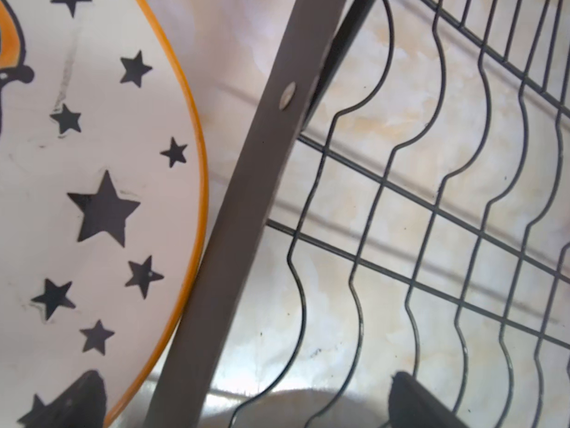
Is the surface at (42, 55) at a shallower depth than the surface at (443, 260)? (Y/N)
Y
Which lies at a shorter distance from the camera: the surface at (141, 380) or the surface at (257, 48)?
surface at (141, 380)
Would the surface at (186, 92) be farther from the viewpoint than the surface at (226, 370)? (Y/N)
N
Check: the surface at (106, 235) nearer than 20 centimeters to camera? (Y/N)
Y
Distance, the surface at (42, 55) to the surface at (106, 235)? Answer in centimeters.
6.7
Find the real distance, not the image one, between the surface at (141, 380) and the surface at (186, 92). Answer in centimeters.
10.5
